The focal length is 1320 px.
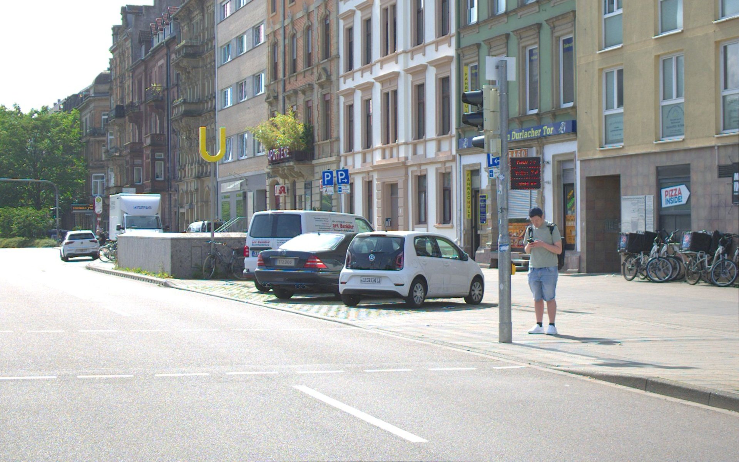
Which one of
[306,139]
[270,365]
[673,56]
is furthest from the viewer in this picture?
[306,139]

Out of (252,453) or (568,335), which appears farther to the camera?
(568,335)

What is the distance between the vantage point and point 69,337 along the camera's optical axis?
55.7 ft

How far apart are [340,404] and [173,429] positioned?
1.85 meters

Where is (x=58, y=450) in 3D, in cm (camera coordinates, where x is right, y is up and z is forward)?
(-201, -145, 858)

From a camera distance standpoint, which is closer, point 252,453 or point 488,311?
point 252,453

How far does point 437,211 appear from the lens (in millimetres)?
51257

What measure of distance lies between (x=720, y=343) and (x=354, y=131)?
1742 inches

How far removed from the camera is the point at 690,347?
652 inches

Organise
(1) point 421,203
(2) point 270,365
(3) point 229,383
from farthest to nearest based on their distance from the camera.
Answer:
(1) point 421,203
(2) point 270,365
(3) point 229,383

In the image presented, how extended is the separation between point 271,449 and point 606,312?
1601cm

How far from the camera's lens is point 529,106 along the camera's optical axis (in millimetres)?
42849

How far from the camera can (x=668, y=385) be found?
12.0 m

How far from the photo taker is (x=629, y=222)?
1440 inches

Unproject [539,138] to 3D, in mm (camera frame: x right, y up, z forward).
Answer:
(5460, 2749, 41775)

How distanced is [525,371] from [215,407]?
413 cm

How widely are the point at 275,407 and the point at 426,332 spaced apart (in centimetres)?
794

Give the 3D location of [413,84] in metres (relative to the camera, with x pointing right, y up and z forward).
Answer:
(1.85, 5.67, 52.92)

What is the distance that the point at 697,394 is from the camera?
11507mm

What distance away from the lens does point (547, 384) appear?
12476 millimetres

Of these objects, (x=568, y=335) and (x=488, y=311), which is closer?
(x=568, y=335)

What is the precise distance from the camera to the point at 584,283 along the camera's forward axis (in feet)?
109

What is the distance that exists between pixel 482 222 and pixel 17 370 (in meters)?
35.3
